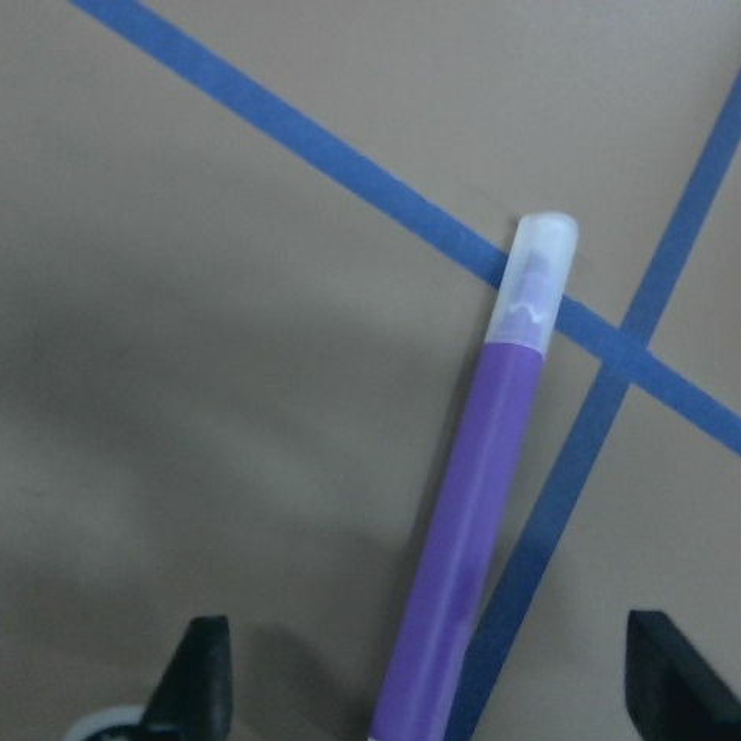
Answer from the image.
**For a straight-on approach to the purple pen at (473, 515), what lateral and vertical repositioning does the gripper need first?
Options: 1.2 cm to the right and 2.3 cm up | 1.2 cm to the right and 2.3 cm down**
1.2 cm to the right and 2.3 cm up

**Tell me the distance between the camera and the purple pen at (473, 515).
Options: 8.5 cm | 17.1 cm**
17.1 cm

